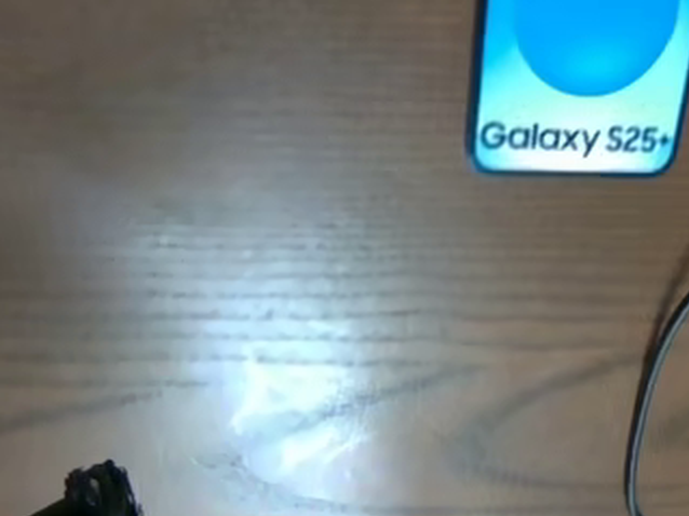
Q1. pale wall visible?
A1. no

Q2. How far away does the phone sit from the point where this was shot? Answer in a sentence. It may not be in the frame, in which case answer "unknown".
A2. The distance from the camera to the phone is 21.5 centimeters.

